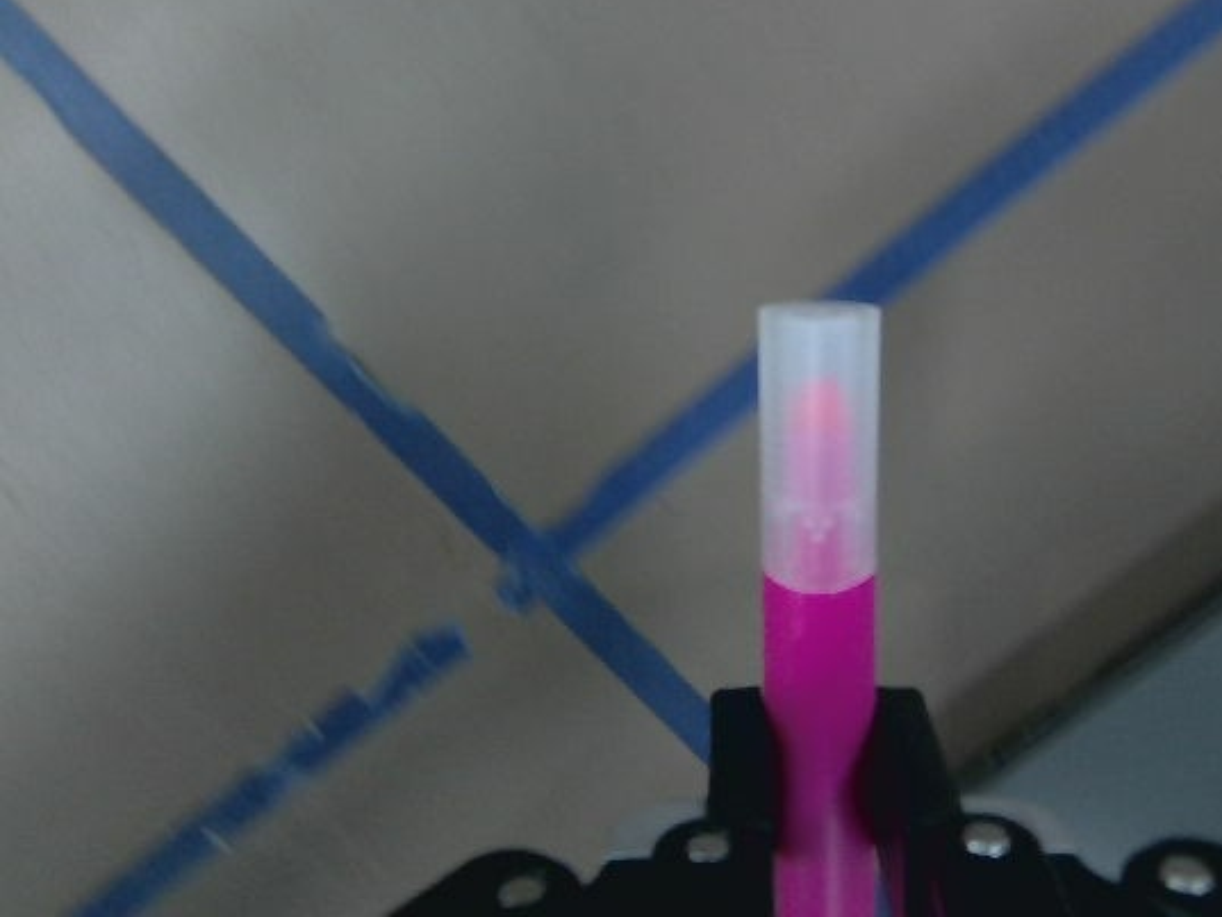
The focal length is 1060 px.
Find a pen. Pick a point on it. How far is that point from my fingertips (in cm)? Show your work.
Where the fingertips would meet: pixel (816, 753), depth ≈ 16.0 cm
Pen: pixel (815, 347), depth ≈ 14.1 cm
Ahead = object depth - fingertip depth = 14.1 - 16.0 = -1.9 cm
Right of the fingertips ≈ -0.2 cm
Down from the fingertips ≈ -6.1 cm
Straight-line distance = sqrt(ahead^2 + right^2 + down^2) = sqrt((-1.9)^2 + (-0.2)^2 + (-6.1)^2) = 6.4 cm
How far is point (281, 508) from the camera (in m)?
0.21
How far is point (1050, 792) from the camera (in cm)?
23.0
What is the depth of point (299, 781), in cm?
22.3
